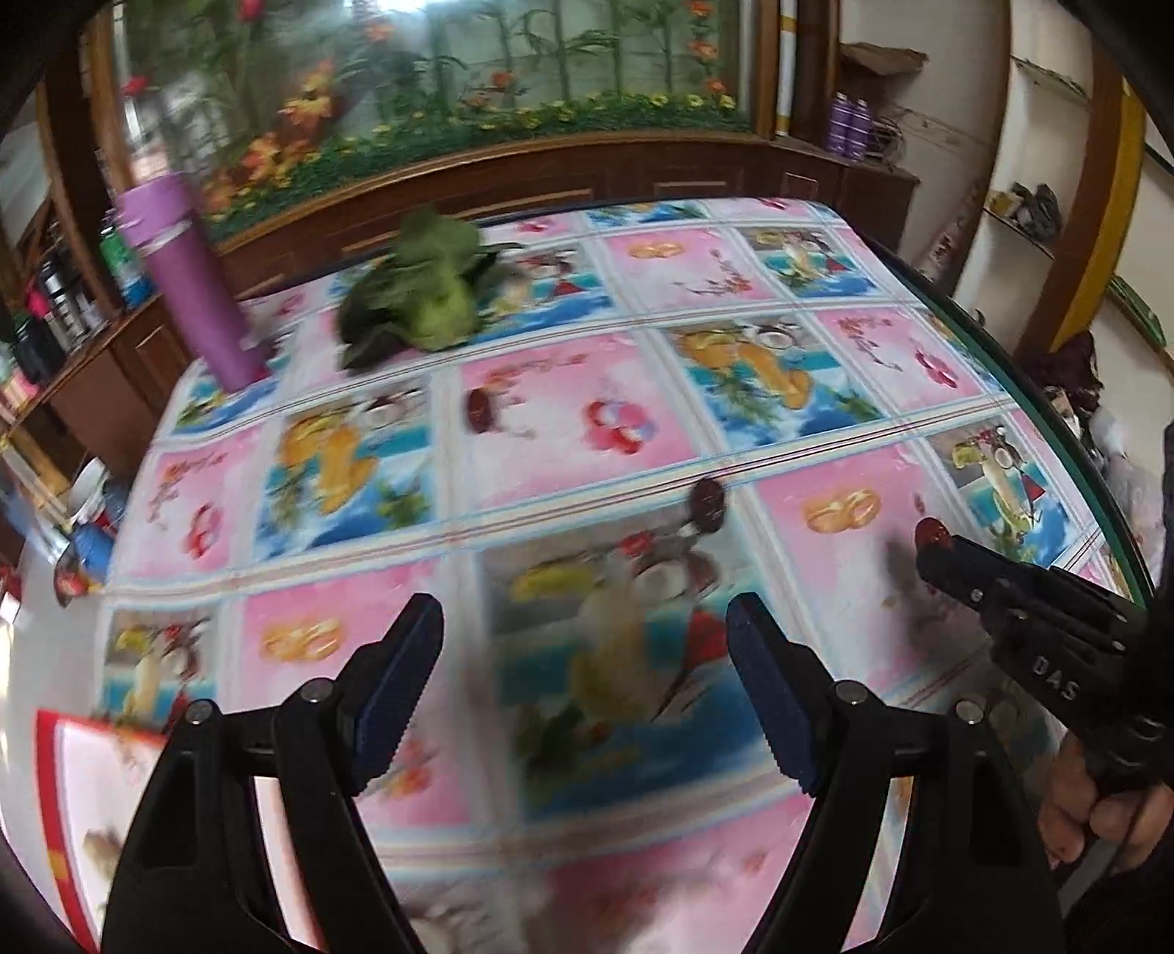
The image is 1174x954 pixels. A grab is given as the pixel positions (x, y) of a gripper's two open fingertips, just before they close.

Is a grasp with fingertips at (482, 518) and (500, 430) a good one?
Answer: No

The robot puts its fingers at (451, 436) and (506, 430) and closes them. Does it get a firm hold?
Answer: No

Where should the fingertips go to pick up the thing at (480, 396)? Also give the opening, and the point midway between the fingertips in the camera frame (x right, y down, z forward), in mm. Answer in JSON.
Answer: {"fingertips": [[452, 418], [509, 413]], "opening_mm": 35, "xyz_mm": [-60, -40, 262]}

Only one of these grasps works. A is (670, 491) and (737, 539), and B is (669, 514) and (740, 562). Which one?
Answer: A

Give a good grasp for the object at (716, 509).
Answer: [[667, 511], [743, 514]]

